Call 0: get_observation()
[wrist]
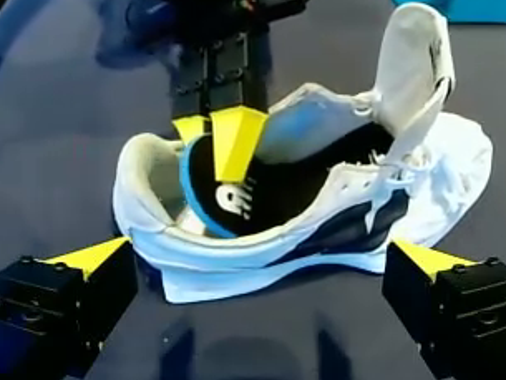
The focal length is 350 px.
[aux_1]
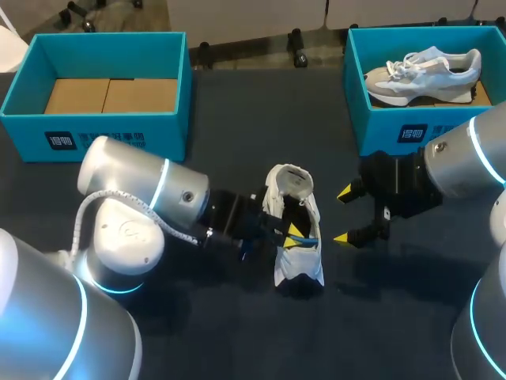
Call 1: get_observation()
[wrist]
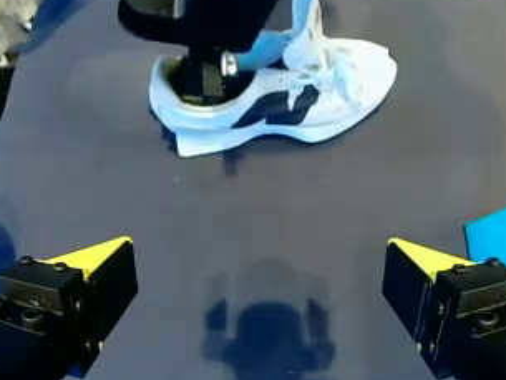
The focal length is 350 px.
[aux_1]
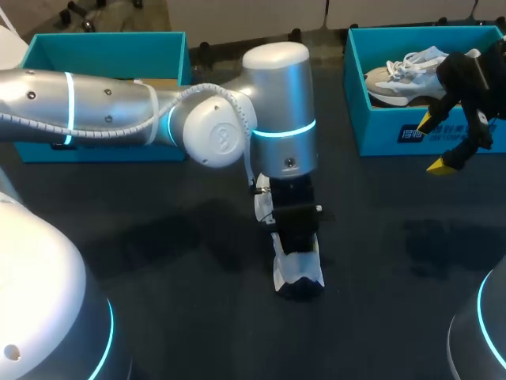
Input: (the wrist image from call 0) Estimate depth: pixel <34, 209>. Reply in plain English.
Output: In camera coordinates, pixel <34, 209> has a depth of 0.269 m.
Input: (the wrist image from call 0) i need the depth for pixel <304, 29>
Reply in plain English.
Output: Looking through the camera, pixel <304, 29> is about 0.386 m away.
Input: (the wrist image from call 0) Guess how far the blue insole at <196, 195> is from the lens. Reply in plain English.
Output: Looking through the camera, the blue insole at <196, 195> is about 0.168 m away.
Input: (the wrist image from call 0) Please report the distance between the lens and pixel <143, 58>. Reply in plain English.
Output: Pixel <143, 58> lies at roughly 0.359 m from the camera.
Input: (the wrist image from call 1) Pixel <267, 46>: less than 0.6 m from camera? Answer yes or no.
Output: Yes
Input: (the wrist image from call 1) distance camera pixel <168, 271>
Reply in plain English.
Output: From where the picture was taken, pixel <168, 271> is about 0.384 m away.
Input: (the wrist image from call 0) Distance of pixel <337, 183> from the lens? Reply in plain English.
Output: Along the camera's viewing axis, pixel <337, 183> is 0.166 m out.
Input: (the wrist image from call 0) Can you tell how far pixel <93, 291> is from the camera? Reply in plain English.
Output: Pixel <93, 291> has a depth from the camera of 0.090 m.
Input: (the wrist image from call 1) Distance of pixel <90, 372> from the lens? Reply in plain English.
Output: The photo places pixel <90, 372> at a depth of 0.355 m.
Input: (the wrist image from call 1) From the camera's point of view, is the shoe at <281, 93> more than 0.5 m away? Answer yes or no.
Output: No
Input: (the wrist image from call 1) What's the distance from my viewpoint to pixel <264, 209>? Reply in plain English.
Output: The depth of pixel <264, 209> is 0.396 m.
